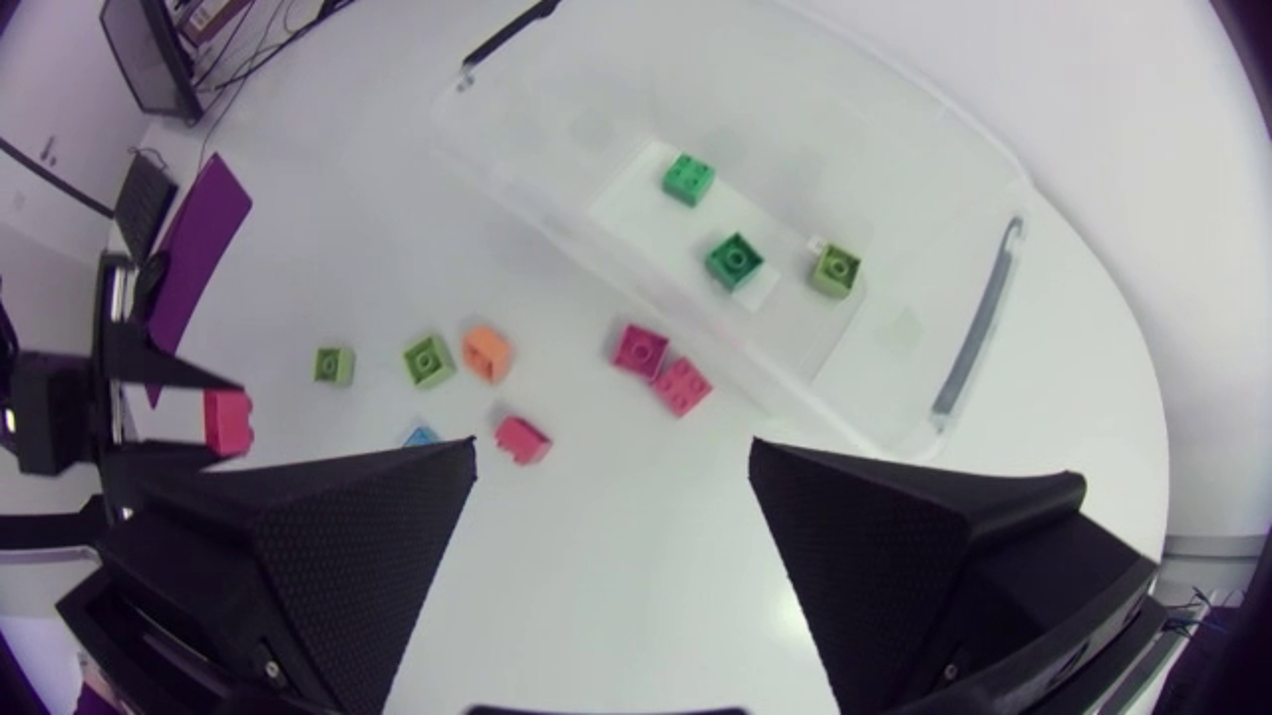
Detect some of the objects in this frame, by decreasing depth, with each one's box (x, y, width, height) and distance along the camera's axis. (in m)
- dark green toy block: [706, 234, 57, 58], 0.333 m
- clear plastic bin: [433, 0, 599, 457], 0.324 m
- orange toy block: [463, 326, 48, 57], 0.311 m

